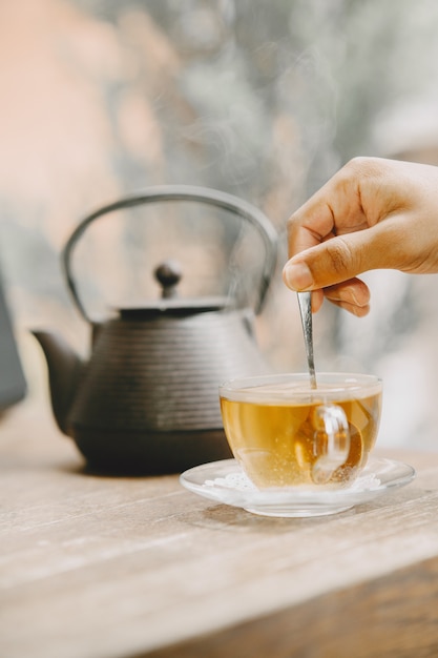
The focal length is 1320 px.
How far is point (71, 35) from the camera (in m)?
1.253
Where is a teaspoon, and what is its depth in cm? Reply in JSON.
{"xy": [308, 332], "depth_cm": 80.7}
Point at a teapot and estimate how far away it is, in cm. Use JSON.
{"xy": [155, 360], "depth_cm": 92.0}
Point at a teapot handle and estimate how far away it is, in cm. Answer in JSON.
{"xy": [181, 196], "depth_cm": 95.9}
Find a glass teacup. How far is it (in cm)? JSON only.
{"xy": [301, 427], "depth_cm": 75.3}
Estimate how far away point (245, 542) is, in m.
0.722
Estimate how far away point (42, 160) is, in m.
1.244
